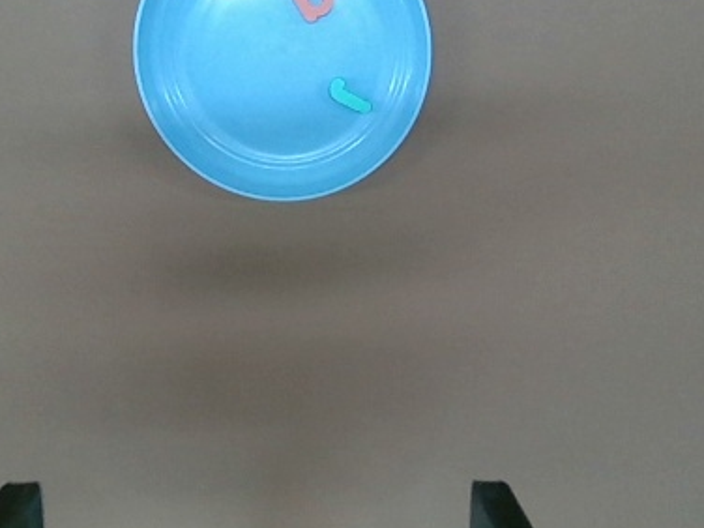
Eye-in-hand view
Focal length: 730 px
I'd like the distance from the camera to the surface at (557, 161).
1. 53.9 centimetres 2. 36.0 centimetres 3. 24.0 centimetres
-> 1
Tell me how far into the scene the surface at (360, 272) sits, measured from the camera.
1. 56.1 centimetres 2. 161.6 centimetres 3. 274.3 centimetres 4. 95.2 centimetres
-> 1
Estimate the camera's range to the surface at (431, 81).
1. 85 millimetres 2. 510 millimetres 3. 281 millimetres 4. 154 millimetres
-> 2
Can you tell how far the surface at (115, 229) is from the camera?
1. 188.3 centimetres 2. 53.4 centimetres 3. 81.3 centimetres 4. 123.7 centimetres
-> 2
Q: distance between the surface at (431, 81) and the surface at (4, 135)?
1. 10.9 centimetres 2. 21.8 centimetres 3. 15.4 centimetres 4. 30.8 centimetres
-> 4
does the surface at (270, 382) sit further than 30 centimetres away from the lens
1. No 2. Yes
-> 2
